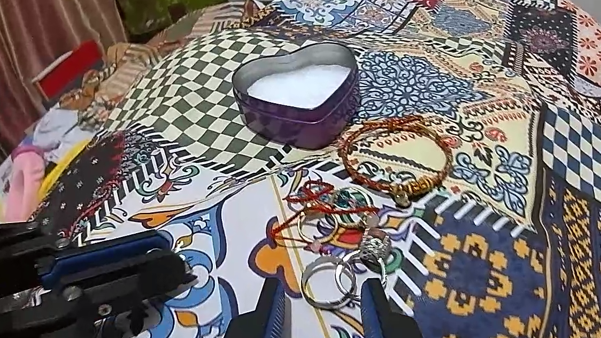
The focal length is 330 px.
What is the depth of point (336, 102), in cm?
21.6
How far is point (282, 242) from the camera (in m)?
0.148
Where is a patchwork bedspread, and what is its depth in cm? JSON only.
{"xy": [552, 253], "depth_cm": 13.4}
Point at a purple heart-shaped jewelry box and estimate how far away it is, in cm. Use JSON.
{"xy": [302, 128], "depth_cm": 21.7}
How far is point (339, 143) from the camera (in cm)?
23.0
